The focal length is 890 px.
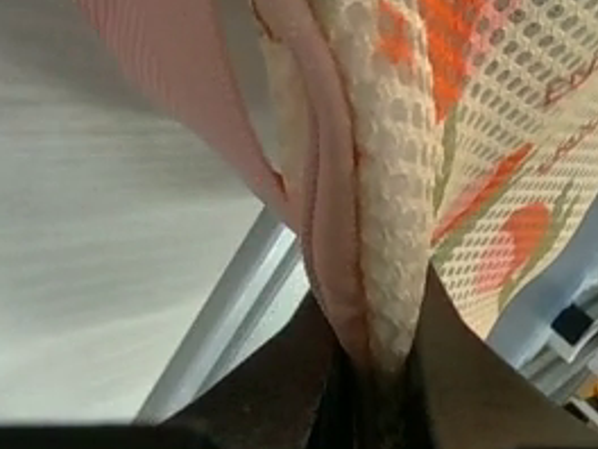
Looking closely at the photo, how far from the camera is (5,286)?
0.173m

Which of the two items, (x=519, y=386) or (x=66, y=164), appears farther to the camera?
(x=66, y=164)

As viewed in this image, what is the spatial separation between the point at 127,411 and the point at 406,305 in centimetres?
16.8

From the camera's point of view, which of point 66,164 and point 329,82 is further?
point 66,164

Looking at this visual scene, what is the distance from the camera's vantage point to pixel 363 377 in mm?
108

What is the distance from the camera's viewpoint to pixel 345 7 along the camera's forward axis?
0.078 m

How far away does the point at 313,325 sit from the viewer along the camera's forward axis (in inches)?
4.35

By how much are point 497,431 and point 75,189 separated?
0.109m

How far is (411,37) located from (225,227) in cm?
13.9

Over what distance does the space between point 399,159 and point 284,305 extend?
0.633 feet

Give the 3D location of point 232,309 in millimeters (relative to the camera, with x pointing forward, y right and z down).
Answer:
(255, -18, 23)

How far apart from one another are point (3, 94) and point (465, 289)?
89 millimetres

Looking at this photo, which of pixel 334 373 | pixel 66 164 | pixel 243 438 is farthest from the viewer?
pixel 66 164

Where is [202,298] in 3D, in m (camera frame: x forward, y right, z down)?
(0.236, -0.025, 0.019)

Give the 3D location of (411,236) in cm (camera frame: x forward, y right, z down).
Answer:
(9.5, 1.2, 0.1)

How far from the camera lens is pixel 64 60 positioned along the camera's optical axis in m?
0.141

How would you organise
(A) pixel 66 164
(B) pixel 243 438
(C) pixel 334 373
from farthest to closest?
(A) pixel 66 164 > (C) pixel 334 373 > (B) pixel 243 438

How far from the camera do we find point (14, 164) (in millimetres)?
150

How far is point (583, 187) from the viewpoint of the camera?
0.179 metres

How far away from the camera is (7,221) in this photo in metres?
0.159

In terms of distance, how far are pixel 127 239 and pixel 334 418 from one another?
0.333 ft

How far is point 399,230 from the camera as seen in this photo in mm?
93
